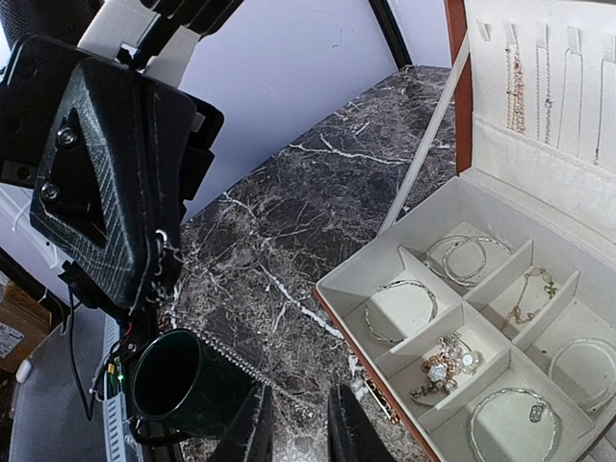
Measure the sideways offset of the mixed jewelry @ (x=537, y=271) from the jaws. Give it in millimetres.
Right by 201 mm.
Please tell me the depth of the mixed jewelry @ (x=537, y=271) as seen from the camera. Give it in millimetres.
228 mm.
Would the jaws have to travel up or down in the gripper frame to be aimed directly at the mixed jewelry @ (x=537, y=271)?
Down.
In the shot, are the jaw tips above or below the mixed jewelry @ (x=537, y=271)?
Below.
